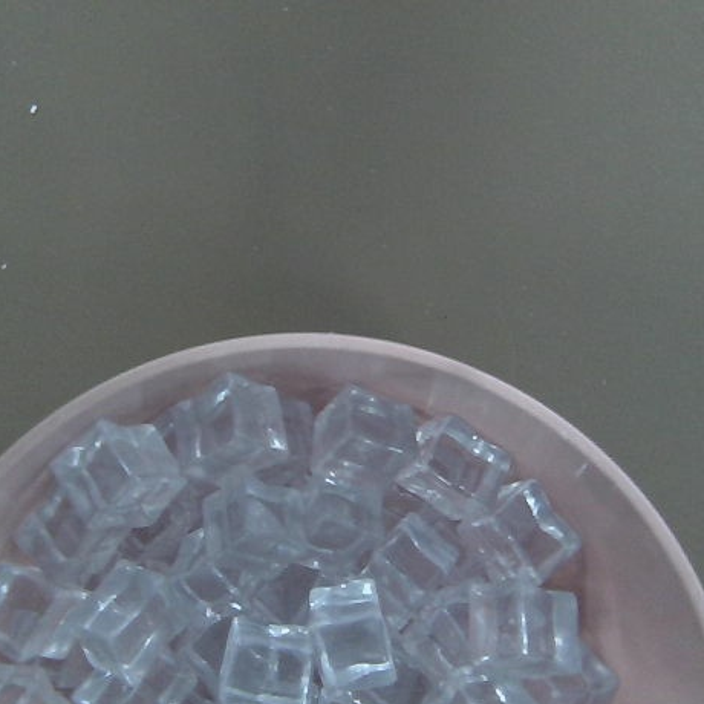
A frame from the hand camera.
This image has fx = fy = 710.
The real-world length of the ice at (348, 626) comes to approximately 3.0 cm.
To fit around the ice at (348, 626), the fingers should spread 2.1 cm.
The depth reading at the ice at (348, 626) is 20.8 cm.
